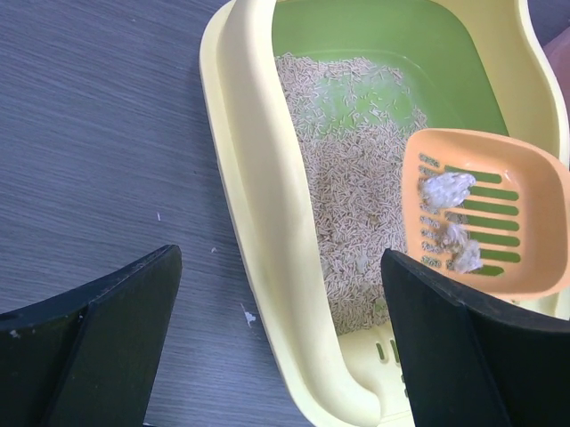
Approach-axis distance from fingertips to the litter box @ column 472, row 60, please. 26.9 cm
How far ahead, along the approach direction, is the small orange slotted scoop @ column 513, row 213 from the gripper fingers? 6.3 cm
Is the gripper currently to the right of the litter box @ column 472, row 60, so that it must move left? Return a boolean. false
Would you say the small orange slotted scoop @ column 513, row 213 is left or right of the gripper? right
